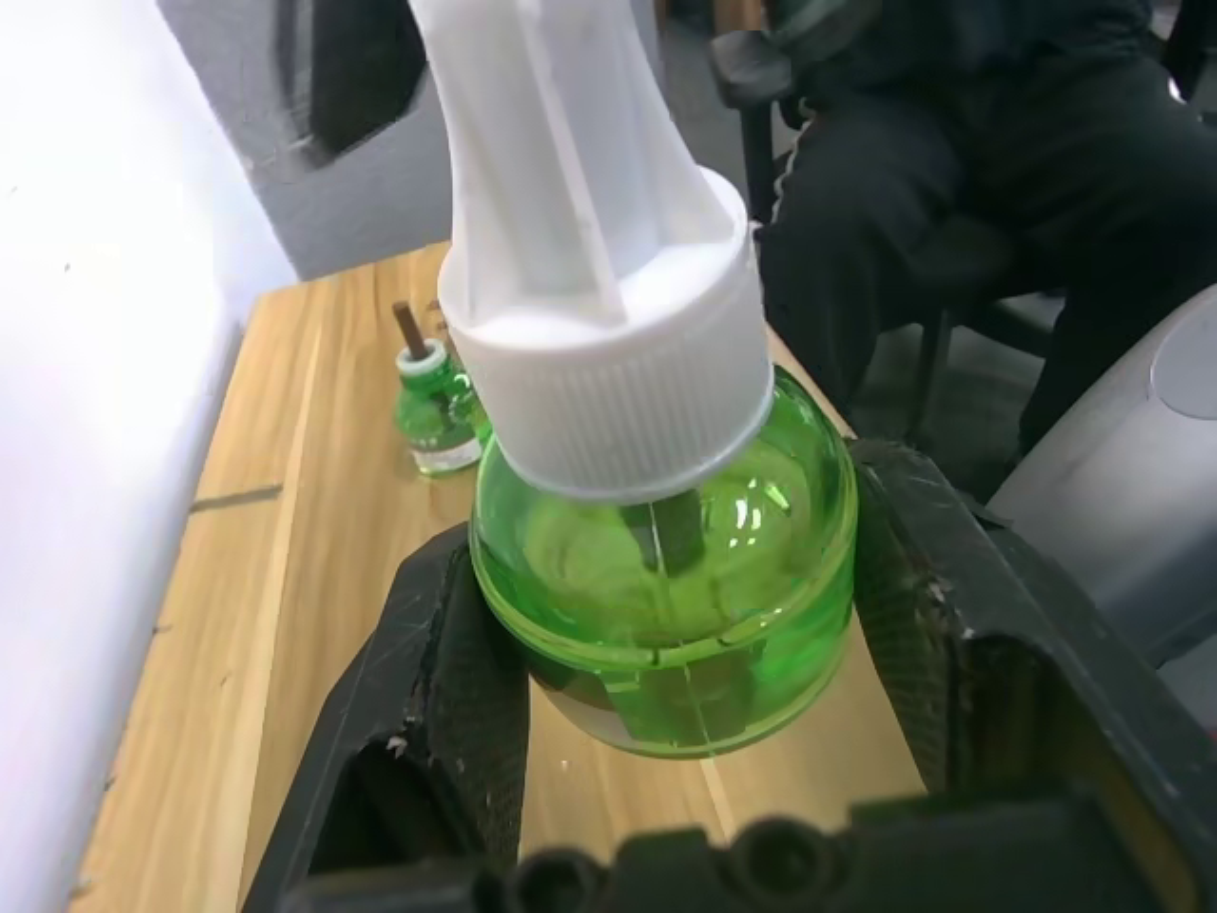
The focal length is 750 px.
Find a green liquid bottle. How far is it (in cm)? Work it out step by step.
Location: (712, 645)
Edges: (505, 624), (855, 533)
Apparent span = √((855 − 505)² + (624 − 533)²) = 362 px
Real span ≈ 3.7 cm
Depth = focal length × real span / apparent span = 750 × 3.7 / 362 = 7.7 cm
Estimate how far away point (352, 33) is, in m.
0.097
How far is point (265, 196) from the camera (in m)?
0.683
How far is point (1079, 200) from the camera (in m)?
0.826
